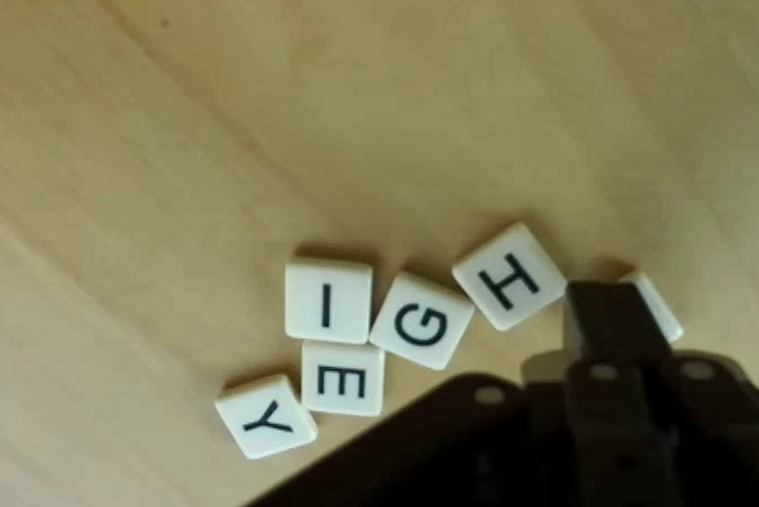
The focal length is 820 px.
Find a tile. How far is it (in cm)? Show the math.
Pixel: (424, 316)
Edges: (382, 305), (461, 337)
Apparent size = sqrt((461 - 382)^2 + (337 - 305)^2) = 85 px
Physical size: about 1.9 cm
Depth = focal length * physical size / apparent size = 820 * 1.9 / 85 = 18.3 cm
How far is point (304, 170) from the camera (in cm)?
17.3
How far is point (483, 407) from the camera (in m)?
0.116
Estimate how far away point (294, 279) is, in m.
0.177
